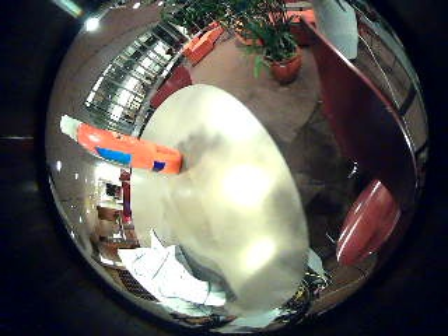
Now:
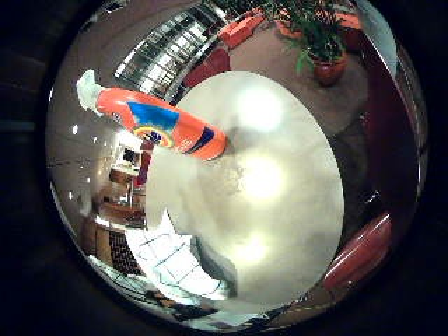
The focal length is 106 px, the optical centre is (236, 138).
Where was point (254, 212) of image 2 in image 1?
[215, 204]
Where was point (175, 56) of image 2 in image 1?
[142, 78]
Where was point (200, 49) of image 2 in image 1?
[166, 68]
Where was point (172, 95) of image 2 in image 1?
[143, 119]
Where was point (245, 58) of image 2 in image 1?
[208, 71]
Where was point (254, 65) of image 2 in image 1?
[216, 76]
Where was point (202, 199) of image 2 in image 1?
[176, 207]
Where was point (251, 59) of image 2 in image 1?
[214, 72]
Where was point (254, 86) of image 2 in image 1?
[204, 96]
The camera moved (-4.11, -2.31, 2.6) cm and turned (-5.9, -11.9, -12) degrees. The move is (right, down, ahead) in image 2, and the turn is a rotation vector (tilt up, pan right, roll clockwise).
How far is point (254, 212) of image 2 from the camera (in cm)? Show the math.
Same point in image 1: (215, 204)
Lens distortion: too large to triangulate
Estimated depth ≈ 12.2 cm
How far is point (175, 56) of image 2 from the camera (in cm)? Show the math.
Same point in image 1: (142, 78)
Lens distortion: too large to triangulate
Estimated depth ≈ 300.7 cm
